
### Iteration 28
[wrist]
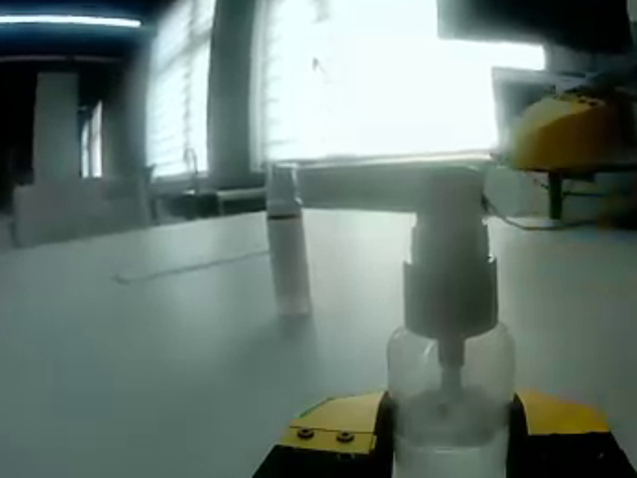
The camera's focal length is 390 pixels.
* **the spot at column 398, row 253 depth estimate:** 52.7 cm
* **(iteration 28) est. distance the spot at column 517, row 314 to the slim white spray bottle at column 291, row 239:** 18.4 cm

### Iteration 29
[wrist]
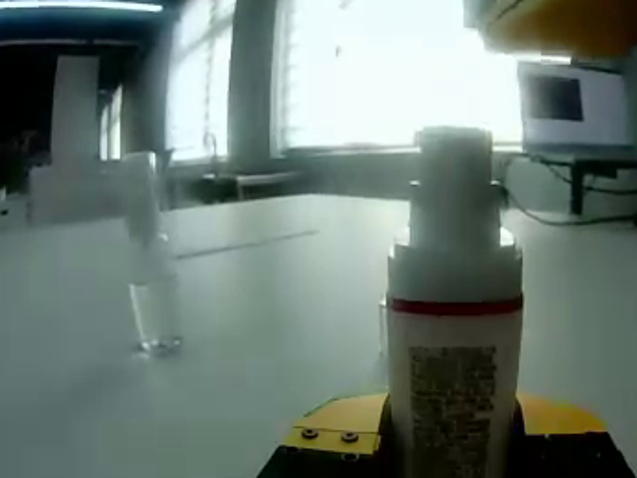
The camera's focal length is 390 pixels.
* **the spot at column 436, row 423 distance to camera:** 7.6 cm
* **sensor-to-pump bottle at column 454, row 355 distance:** 7.3 cm
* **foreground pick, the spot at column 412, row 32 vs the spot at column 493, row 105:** the spot at column 493, row 105
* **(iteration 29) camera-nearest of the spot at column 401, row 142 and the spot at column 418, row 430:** the spot at column 418, row 430
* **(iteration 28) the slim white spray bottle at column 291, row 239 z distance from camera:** 30.5 cm
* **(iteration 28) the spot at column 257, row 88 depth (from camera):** 232.6 cm
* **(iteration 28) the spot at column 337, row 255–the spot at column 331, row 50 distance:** 158.3 cm
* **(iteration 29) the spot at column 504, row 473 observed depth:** 7.7 cm
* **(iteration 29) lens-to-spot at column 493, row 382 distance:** 7.1 cm
